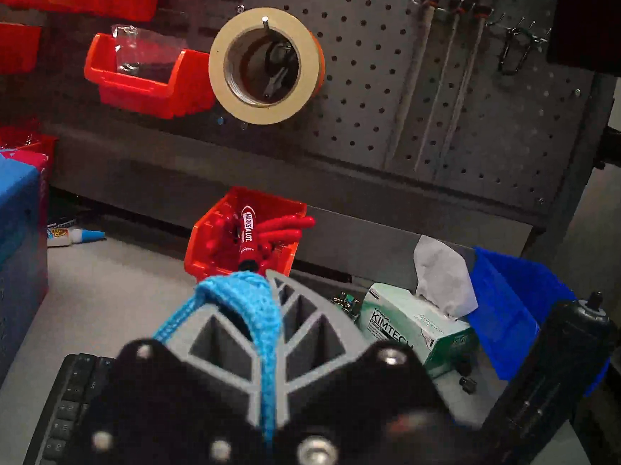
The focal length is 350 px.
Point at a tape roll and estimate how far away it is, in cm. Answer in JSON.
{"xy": [239, 78], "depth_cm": 39.6}
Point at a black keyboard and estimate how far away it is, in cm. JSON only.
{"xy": [84, 372], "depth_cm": 29.4}
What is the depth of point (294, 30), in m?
0.33
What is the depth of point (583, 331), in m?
0.20
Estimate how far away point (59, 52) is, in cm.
51.1
